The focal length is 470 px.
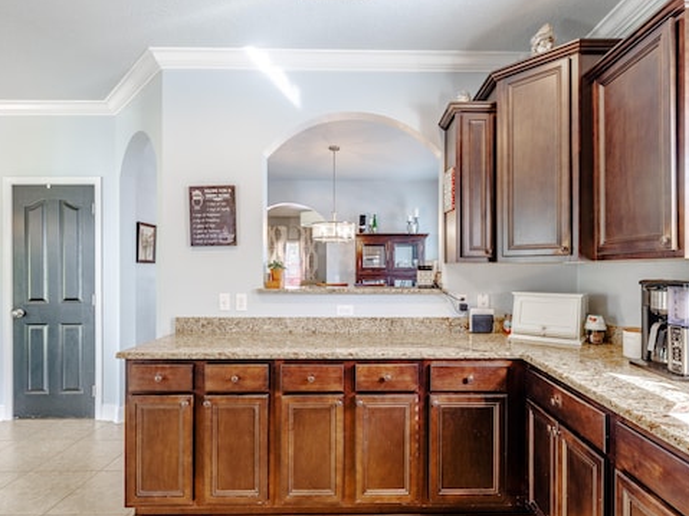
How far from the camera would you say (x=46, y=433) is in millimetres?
3883

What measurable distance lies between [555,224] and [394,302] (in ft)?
3.93

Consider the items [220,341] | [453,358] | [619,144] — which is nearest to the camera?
[619,144]

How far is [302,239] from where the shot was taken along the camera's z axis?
893 centimetres

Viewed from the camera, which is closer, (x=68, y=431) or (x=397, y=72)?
(x=397, y=72)

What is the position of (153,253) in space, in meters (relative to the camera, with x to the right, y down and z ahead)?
(-1.80, -0.03, 4.62)

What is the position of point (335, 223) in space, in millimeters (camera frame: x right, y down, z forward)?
(-92, -436, 6020)

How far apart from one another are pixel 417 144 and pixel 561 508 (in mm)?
4369

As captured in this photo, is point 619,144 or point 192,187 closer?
point 619,144

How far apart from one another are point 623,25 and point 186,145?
2.74 m

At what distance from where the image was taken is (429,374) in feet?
7.72

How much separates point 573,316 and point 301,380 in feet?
4.97

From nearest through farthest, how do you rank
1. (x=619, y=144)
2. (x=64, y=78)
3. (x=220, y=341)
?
1. (x=619, y=144)
2. (x=220, y=341)
3. (x=64, y=78)

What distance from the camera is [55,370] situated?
4.26 metres

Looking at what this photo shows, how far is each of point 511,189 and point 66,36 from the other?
2.82 m

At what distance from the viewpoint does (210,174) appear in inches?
126

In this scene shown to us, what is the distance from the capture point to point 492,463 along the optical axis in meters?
2.29

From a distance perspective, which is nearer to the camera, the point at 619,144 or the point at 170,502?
the point at 619,144

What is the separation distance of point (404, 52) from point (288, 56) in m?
0.76

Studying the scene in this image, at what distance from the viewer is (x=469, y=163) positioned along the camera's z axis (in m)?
2.69

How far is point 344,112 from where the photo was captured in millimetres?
3231

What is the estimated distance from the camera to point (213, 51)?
3.15 m

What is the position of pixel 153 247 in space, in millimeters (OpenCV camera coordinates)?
(-1792, -89, 4613)
